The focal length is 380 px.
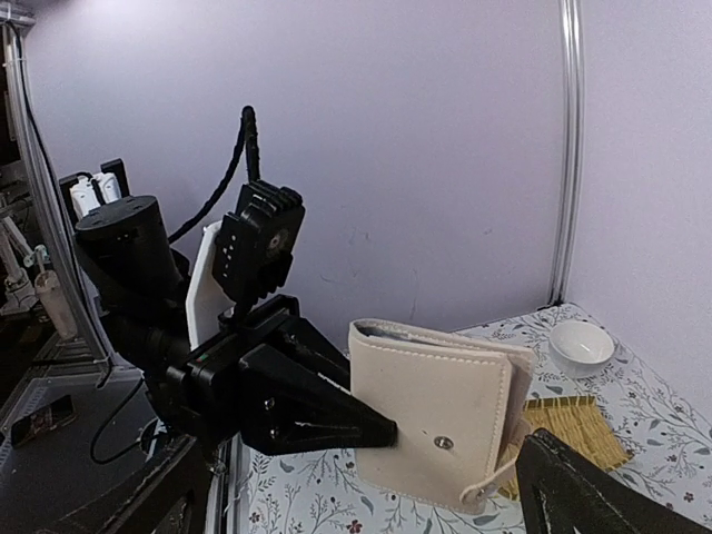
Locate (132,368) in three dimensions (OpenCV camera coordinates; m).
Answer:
(-0.472, 0.218, 0.682)

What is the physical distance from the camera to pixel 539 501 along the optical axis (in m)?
0.080

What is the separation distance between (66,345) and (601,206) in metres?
1.286

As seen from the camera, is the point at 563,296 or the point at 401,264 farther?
the point at 563,296

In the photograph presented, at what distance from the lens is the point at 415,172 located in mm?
655

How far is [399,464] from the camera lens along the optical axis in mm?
169

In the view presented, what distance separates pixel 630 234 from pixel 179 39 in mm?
847

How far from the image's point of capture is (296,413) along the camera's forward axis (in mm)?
185

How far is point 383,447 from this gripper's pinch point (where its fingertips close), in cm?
8.8

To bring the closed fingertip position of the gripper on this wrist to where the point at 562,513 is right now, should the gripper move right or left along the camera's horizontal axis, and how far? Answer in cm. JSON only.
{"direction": "right", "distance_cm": 5.0}

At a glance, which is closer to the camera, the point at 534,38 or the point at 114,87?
the point at 114,87

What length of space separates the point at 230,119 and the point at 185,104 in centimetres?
8.4

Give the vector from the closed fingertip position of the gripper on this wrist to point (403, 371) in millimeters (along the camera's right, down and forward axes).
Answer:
(17, -9, 58)

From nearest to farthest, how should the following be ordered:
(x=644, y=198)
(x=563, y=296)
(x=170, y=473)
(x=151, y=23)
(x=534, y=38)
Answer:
(x=170, y=473) → (x=151, y=23) → (x=644, y=198) → (x=534, y=38) → (x=563, y=296)

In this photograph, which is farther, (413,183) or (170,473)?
(413,183)

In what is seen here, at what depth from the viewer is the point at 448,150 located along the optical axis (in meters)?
0.648

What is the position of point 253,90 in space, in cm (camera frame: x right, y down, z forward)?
(-16.9, -28.1, 55.3)

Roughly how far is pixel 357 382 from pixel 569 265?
2.516 feet

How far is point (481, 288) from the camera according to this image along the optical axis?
0.780m

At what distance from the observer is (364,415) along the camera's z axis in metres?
0.163

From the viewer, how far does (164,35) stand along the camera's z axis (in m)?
0.482

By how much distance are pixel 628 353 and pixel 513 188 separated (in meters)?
0.399

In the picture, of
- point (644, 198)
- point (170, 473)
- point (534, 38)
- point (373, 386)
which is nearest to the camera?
point (170, 473)

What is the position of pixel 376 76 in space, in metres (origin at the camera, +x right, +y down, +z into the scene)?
(0.031, -0.312, 0.575)

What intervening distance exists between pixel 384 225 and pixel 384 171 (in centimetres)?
9.8

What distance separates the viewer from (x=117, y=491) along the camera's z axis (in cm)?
6.1

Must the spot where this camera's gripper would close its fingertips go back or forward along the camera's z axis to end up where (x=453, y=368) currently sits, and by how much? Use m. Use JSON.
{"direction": "forward", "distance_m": 0.047}
